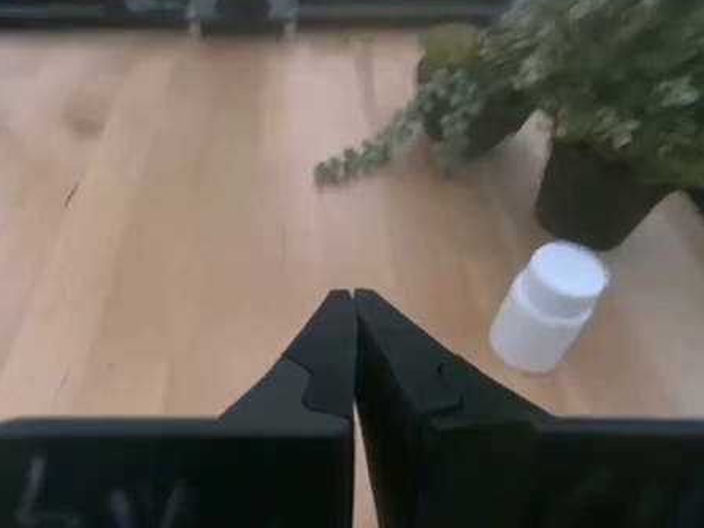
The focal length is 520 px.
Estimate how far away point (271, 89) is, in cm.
50.4
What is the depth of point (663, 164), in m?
0.247
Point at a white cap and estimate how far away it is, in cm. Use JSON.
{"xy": [563, 279], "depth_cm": 25.1}
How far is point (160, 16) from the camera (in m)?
0.585
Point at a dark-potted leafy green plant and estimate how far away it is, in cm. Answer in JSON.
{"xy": [652, 49], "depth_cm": 23.0}
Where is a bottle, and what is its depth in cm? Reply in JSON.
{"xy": [546, 311], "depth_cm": 25.9}
